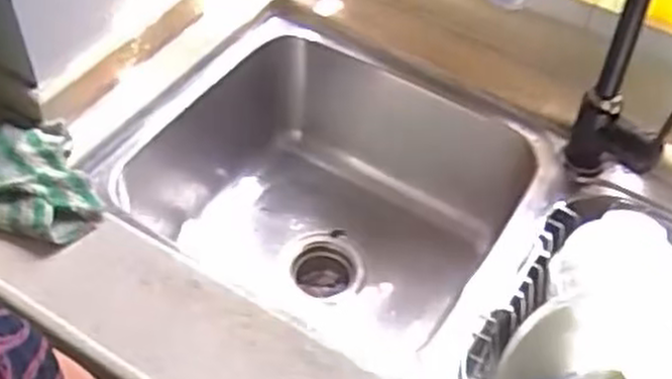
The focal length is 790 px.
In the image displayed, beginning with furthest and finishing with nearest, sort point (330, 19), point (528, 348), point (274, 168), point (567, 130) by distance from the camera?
point (274, 168)
point (330, 19)
point (567, 130)
point (528, 348)

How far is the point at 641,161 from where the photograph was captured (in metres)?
0.805

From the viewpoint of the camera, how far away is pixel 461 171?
100.6cm

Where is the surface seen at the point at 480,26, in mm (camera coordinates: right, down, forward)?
(176, -197, 962)

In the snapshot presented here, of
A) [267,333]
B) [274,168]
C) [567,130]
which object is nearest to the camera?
[267,333]

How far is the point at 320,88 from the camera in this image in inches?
41.43

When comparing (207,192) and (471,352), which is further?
(207,192)

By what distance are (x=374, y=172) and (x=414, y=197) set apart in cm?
6.5

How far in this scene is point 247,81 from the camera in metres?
1.090

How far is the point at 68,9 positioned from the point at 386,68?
660mm

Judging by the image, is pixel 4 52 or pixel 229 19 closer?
pixel 4 52

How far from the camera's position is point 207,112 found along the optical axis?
3.694ft

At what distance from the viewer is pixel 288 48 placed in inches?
40.71

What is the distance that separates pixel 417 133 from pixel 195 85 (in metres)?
0.292

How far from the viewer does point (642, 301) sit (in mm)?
782

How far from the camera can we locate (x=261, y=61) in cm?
106.2

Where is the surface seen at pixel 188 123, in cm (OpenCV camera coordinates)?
(-21.0, -9.3, 112.7)

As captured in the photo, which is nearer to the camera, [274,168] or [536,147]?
[536,147]

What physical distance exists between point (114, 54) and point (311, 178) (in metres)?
0.351

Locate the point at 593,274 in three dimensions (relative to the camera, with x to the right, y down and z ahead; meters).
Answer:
(0.262, 0.086, 0.803)

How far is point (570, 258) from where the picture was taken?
32.12 inches

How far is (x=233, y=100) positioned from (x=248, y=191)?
13.1 centimetres

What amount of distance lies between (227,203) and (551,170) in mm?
432
